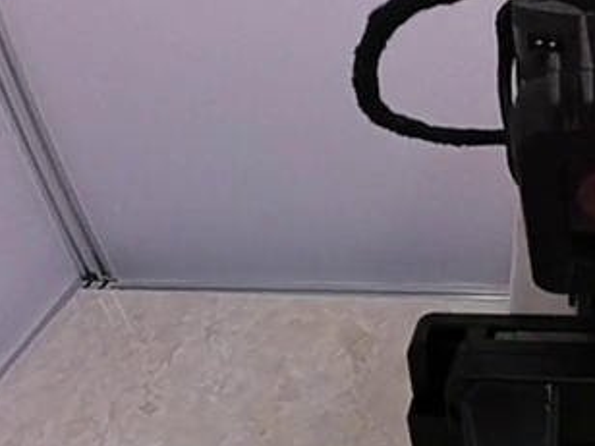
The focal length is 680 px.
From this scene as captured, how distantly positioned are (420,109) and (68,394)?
456 mm

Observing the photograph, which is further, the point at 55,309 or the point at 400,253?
the point at 55,309

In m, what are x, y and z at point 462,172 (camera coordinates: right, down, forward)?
(0.160, -0.051, 0.655)

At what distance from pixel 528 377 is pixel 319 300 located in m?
0.555

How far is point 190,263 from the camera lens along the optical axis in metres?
0.866

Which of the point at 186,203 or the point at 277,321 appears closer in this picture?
the point at 277,321

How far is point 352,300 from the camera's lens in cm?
67.9

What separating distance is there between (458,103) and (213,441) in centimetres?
37.7

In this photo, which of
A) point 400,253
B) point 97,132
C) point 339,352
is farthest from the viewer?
point 97,132

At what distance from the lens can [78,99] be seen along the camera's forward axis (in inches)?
31.18

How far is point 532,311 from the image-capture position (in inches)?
6.45

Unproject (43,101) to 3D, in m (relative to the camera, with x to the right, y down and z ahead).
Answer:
(-0.318, -0.157, 0.813)

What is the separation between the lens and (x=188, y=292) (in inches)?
30.95

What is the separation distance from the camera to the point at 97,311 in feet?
2.625

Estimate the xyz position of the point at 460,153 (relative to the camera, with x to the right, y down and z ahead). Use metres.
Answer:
(0.156, -0.069, 0.645)

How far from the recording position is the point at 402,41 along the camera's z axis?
612 millimetres

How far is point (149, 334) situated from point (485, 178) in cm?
38.9

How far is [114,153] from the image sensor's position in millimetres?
815

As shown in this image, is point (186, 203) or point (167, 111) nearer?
point (167, 111)

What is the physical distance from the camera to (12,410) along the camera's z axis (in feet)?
2.218

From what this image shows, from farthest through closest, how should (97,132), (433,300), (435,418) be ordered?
(97,132)
(433,300)
(435,418)

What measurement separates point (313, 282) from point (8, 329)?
1.267 ft
